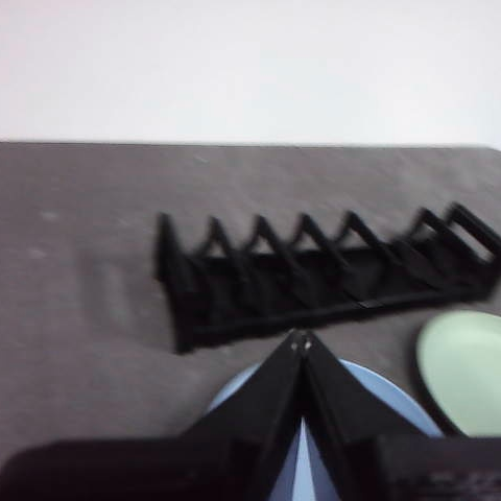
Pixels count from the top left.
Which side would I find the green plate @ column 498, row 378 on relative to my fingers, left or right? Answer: right
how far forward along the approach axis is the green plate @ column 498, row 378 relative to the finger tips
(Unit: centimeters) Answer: around 30cm
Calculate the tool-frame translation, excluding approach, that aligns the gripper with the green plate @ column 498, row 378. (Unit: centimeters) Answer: right: 20cm, down: 22cm
